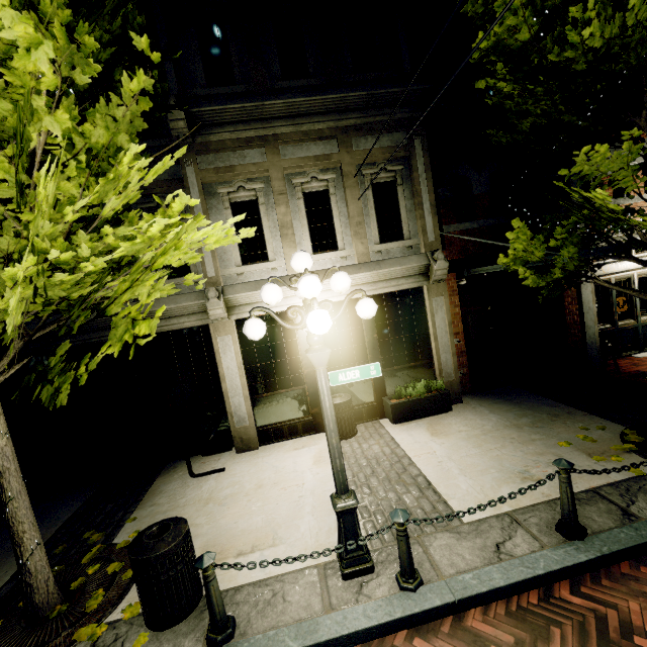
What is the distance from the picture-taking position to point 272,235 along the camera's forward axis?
23.8 feet

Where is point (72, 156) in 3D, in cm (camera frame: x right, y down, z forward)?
(-207, -138, 267)

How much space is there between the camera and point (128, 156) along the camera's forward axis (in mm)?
2641

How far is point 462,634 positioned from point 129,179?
5.26 m

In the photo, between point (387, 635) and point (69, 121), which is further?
point (387, 635)

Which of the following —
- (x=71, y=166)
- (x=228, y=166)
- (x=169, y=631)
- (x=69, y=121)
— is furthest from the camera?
(x=228, y=166)

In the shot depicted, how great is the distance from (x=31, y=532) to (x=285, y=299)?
204 inches

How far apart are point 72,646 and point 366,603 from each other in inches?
123

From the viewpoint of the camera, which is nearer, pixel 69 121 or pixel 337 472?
pixel 69 121

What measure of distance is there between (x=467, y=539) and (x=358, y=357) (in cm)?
428

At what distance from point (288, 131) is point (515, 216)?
19.3ft

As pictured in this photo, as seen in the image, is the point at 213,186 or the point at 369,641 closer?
the point at 369,641

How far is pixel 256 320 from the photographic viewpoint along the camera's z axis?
342 centimetres

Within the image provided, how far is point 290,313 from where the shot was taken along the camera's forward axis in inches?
138

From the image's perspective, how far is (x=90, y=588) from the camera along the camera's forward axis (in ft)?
13.5

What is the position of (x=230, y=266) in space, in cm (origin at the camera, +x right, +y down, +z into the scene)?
(-205, -127, 718)

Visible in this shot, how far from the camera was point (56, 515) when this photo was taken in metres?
6.07

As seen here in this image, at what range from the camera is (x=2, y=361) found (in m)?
3.61

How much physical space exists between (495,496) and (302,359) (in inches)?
174

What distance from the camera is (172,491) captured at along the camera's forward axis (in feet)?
20.2

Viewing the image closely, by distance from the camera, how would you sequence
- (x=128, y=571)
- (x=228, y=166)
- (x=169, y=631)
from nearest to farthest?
(x=169, y=631) < (x=128, y=571) < (x=228, y=166)

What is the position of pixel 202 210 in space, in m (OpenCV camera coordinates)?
(-2.55, -2.38, 6.84)

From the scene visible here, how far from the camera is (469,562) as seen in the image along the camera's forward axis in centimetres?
359
